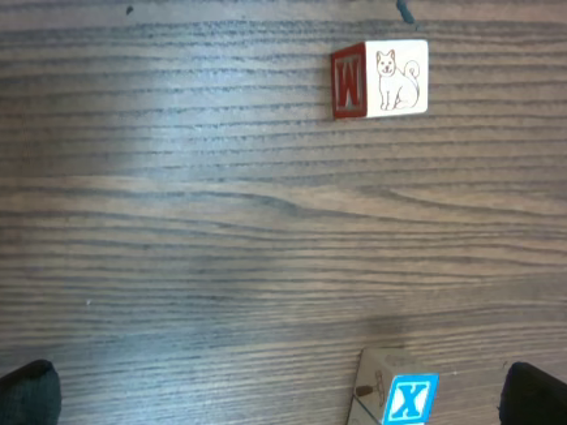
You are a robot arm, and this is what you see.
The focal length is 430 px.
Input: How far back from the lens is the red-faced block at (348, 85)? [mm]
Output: 184
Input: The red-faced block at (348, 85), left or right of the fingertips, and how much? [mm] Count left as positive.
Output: -33
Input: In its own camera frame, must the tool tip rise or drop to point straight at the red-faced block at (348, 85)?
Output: up
